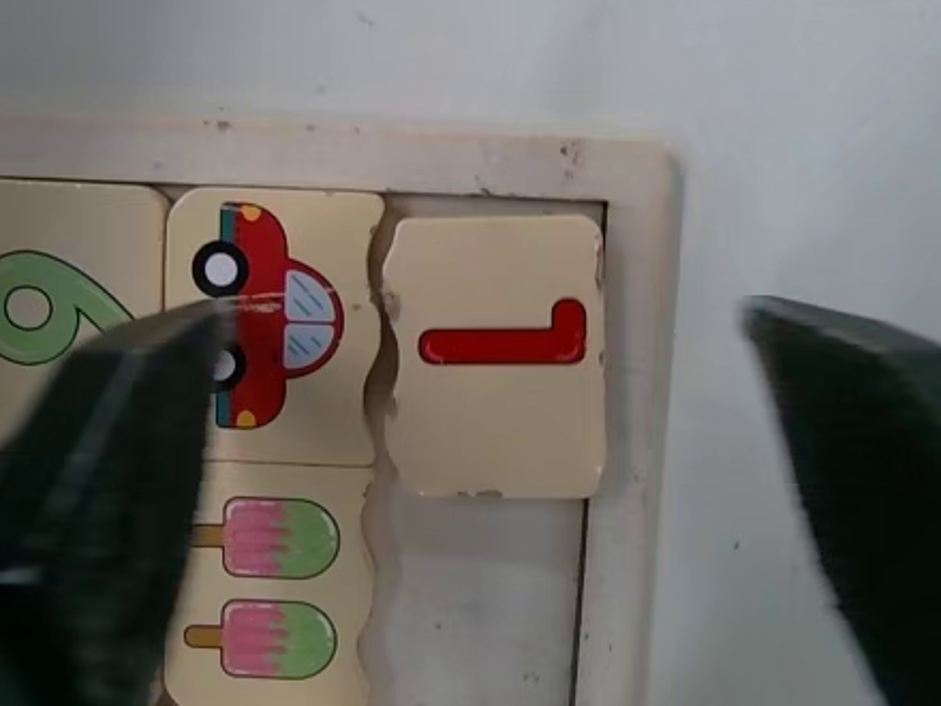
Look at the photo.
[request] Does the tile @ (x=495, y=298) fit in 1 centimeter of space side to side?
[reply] No.
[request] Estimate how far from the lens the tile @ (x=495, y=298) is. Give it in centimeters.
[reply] It's 10.8 centimeters away.
